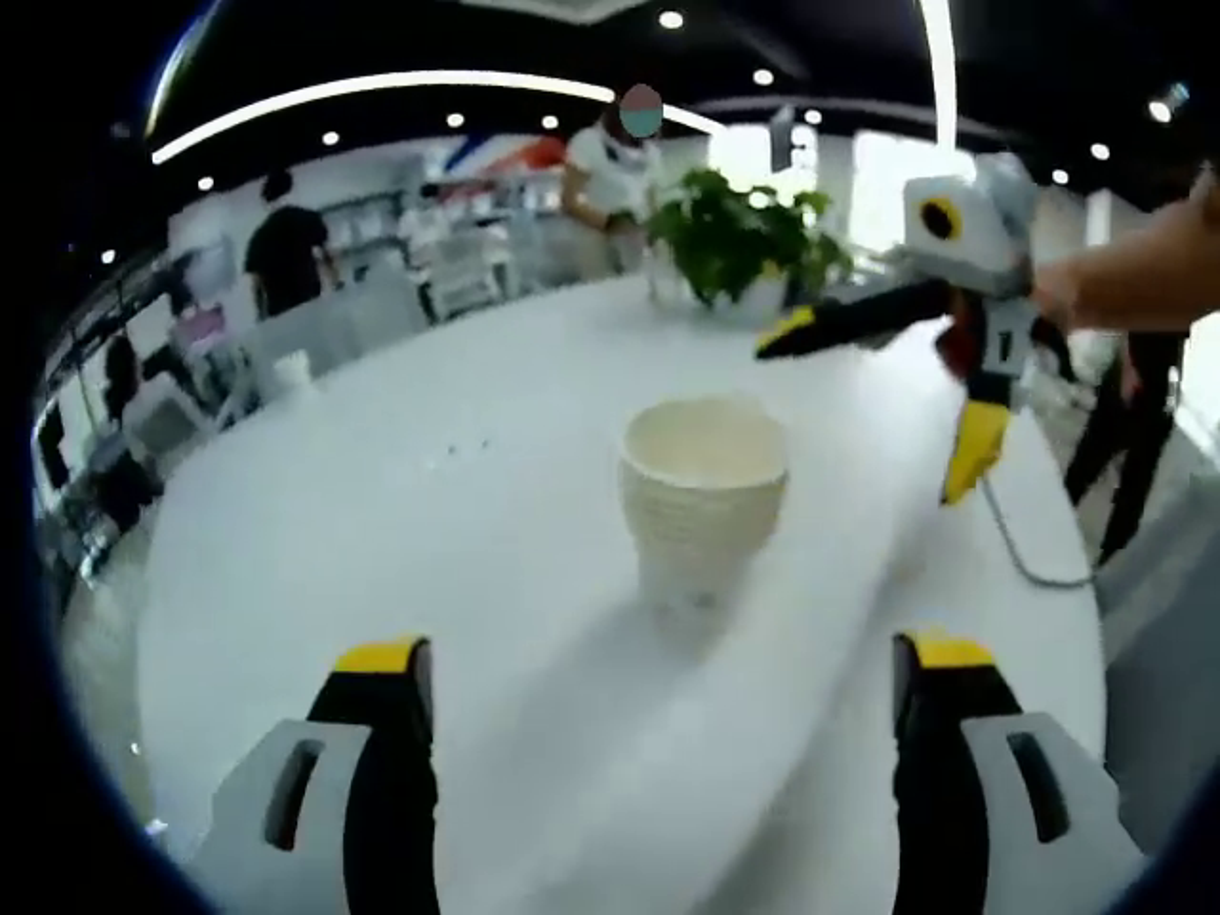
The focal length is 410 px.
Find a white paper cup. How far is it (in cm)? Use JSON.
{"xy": [689, 538], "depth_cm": 16.6}
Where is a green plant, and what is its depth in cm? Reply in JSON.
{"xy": [721, 239], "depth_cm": 63.9}
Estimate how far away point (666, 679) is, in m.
0.215
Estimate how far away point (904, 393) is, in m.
0.550
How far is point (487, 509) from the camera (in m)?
0.340
